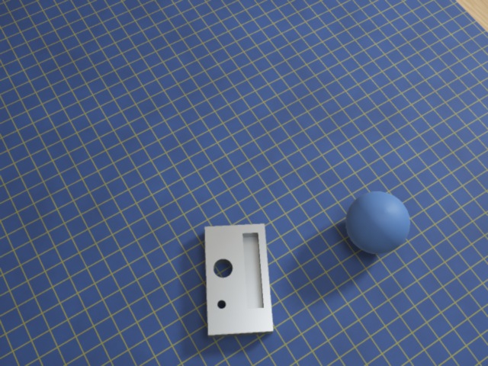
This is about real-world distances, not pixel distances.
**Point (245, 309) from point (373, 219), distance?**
0.135 m

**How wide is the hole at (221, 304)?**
0.008 m

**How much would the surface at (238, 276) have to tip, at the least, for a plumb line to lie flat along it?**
90°

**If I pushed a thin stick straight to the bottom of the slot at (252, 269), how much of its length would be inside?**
0.013 m

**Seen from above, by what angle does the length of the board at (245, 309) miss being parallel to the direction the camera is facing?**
7°

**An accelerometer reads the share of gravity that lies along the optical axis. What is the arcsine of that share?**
66°

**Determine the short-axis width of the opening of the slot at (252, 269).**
0.014 m

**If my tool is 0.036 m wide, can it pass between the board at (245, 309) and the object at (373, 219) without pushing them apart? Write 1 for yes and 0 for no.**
1

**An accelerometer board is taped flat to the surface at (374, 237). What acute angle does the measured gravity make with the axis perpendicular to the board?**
52°

